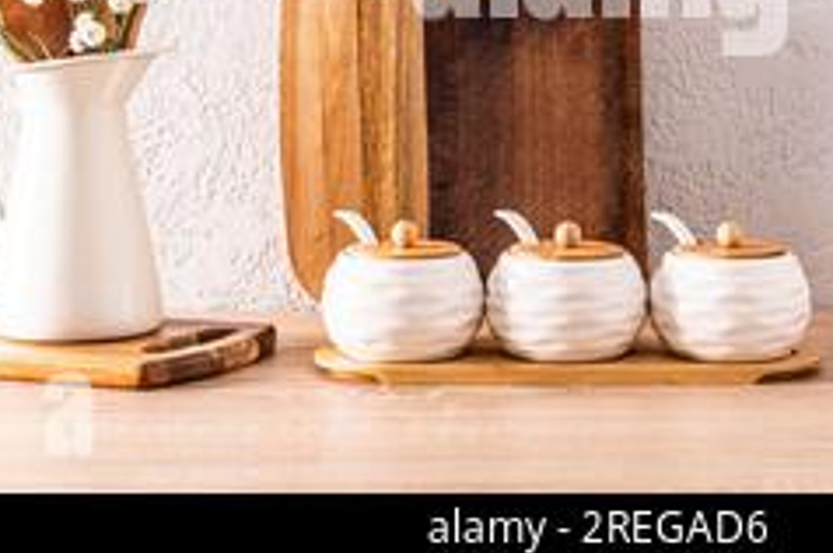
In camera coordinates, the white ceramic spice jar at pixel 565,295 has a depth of 68 inches.
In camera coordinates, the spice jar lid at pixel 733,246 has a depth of 69 inches.
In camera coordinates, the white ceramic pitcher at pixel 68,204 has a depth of 70 inches.
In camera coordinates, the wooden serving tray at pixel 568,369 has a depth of 68 inches.
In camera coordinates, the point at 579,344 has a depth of 69 inches.
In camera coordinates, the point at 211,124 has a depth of 78 inches.
